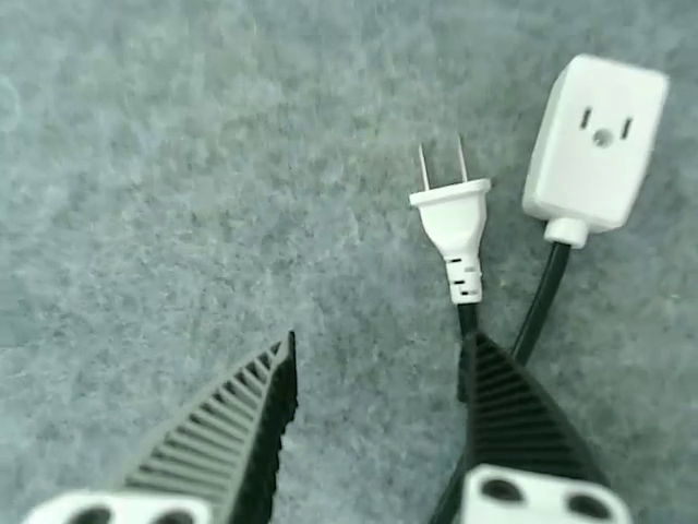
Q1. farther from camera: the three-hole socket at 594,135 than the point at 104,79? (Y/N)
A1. N.

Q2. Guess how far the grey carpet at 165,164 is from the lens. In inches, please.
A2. About 6.2 inches from the camera.

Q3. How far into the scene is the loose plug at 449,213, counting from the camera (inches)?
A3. Maybe 5.6 inches.

